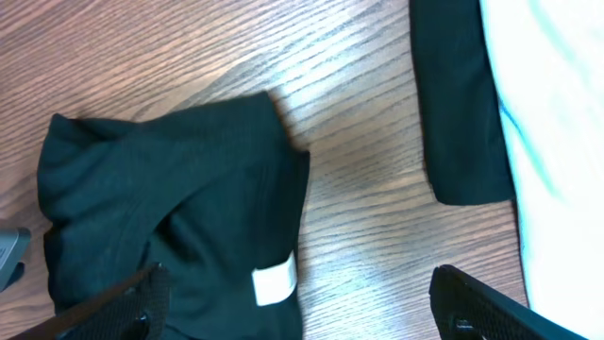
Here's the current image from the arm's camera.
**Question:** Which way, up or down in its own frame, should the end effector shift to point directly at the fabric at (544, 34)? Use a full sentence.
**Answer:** To aim directly at the fabric at (544, 34), the end effector must shift, in its own frame, up.

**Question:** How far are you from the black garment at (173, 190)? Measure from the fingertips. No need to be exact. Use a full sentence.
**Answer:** The separation between the fingertips and the black garment at (173, 190) measures 19 cm.

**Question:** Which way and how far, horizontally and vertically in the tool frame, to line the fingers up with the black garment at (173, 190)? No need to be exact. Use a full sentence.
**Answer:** The in-plane displacement from the gripper axis to the black garment at (173, 190) amounts to 10 cm left and 5 cm down.

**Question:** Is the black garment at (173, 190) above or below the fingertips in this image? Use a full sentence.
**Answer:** The black garment at (173, 190) appears above the fingertips in the image.

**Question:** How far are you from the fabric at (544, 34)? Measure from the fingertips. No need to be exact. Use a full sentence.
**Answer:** The separation between the fingertips and the fabric at (544, 34) measures 22 cm.

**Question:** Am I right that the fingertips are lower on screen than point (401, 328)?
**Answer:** No.

